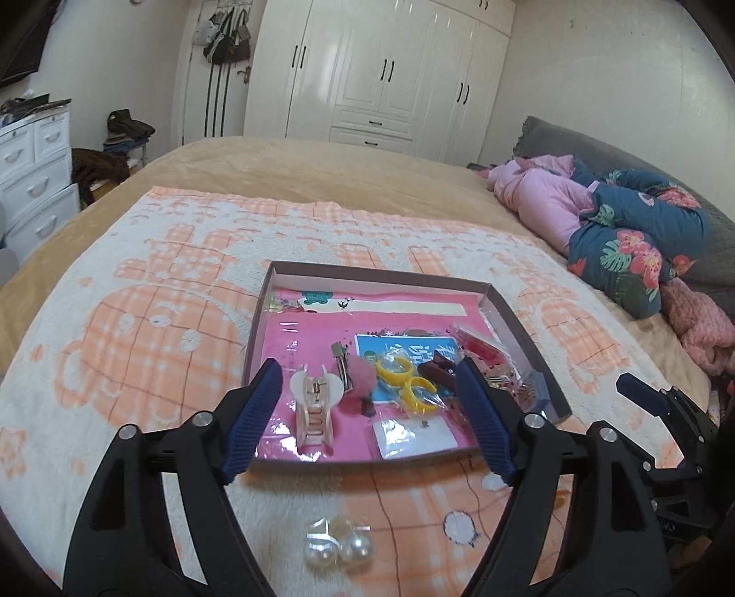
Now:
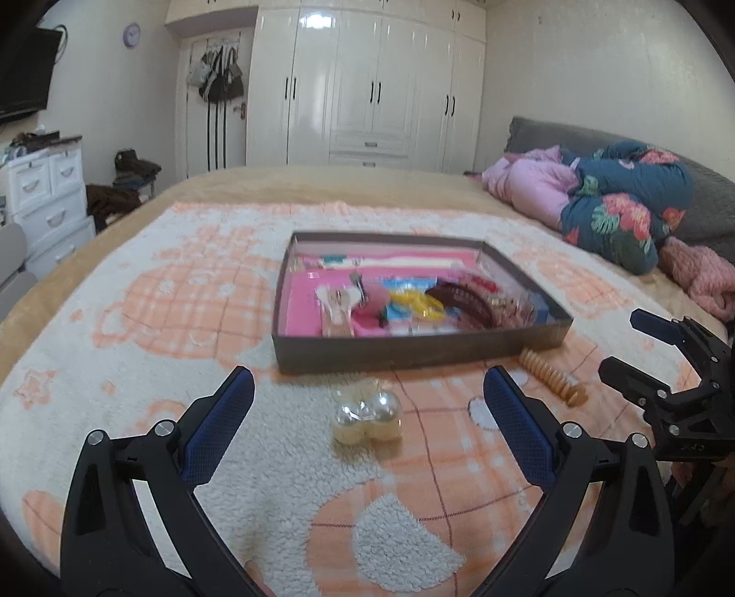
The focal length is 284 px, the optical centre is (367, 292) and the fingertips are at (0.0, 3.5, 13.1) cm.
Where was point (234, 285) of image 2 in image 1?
[199, 333]
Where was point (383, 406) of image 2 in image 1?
[357, 548]
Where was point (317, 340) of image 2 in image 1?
[291, 461]
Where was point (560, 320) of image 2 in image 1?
[561, 416]
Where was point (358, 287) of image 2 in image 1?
[341, 372]
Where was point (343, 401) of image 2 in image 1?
[316, 533]
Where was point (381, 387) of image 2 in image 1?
[357, 527]
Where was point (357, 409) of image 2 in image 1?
[331, 546]
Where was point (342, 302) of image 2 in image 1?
[320, 397]
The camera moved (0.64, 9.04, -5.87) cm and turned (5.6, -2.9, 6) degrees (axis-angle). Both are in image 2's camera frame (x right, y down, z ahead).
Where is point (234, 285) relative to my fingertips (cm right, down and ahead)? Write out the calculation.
Same point in image 1: (199, 333)
Lens distortion: too large to triangulate
Depth ≈ 30.9 cm
Right of the camera ≈ -15.6 cm
Down from the camera ≈ -0.9 cm
Offset = (right, down, depth) − fingertips = (-15.6, -0.9, 30.9) − (0.0, 3.5, 13.1) = (-15.6, -4.4, 17.8) cm
Is that point where the fingertips would close? no
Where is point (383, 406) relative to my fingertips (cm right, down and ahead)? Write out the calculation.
Same point in image 1: (357, 548)
Lens distortion: too large to triangulate
Depth ≈ 15.6 cm
Right of the camera ≈ 0.9 cm
Down from the camera ≈ 6.6 cm
Offset = (right, down, depth) − fingertips = (0.9, 6.6, 15.6) − (0.0, 3.5, 13.1) = (0.9, 3.1, 2.5) cm
Is that point where the fingertips would close? no
